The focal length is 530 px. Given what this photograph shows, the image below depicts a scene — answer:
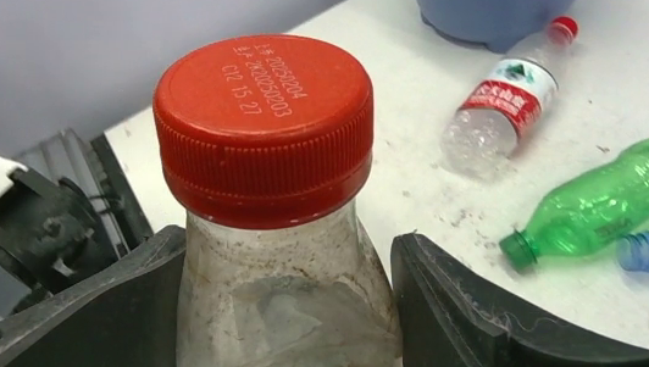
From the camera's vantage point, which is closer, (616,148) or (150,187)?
(616,148)

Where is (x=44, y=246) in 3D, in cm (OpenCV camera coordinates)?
(-23.4, 5.3, 43.2)

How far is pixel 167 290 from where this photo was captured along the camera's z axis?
11.0cm

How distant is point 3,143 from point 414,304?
74.2 centimetres

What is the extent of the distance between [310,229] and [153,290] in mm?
35

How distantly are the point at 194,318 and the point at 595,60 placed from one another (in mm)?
629

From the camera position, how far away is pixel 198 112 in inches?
3.24

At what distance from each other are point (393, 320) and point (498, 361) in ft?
0.158

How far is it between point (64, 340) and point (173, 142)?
0.033 m

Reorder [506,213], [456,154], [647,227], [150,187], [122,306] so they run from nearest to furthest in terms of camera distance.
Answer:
1. [122,306]
2. [647,227]
3. [506,213]
4. [456,154]
5. [150,187]

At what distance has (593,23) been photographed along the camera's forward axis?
25.73 inches

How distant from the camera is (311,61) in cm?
9.3

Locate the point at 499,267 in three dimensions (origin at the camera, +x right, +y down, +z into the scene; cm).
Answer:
(15.2, 7.3, 46.8)

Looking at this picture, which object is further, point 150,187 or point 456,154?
point 150,187

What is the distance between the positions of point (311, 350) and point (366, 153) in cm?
4.1

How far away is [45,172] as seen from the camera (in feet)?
2.233

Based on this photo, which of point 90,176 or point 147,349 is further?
point 90,176

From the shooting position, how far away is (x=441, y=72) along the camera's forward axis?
652 mm

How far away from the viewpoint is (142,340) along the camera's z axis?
0.310 ft

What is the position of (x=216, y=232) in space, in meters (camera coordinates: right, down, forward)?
(-0.019, 0.009, 0.093)

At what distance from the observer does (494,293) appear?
0.098 m

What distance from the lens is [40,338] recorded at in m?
0.071

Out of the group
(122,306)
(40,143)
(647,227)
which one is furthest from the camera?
(40,143)
